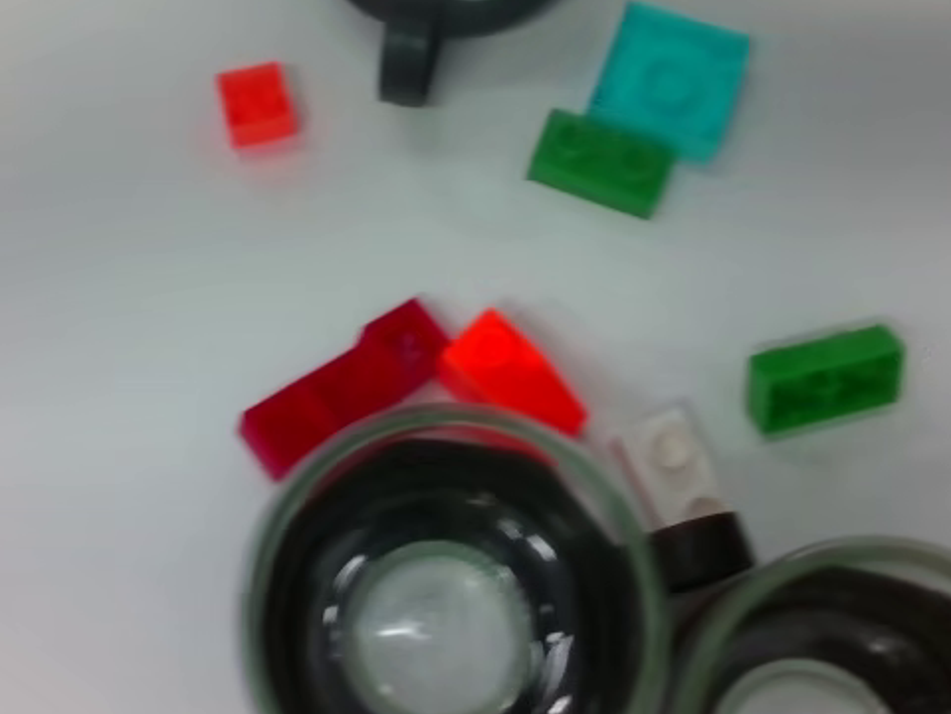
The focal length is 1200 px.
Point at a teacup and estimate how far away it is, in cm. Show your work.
Pixel: (440, 617)
Endpoints: (246, 595), (666, 595)
Apparent size = 666 − 246 = 420 px
True size ≈ 8.3 cm
Distance = focal length × true size / apparent size = 1200 × 8.3 / 420 = 23.7 cm
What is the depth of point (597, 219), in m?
0.292
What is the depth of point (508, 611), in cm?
25.3
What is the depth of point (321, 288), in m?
0.284
